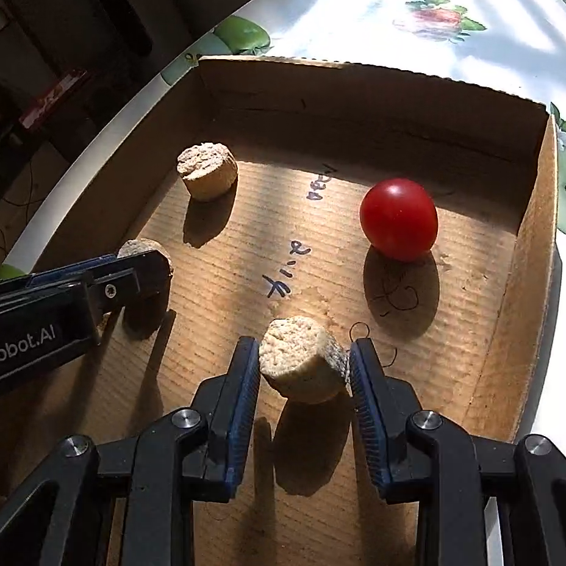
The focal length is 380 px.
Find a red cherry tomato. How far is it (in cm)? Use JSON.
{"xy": [399, 218], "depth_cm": 12.8}
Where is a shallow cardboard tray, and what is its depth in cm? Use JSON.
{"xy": [539, 208], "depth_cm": 12.0}
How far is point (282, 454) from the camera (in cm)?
12.3
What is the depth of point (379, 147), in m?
0.180
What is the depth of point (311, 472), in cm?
11.7
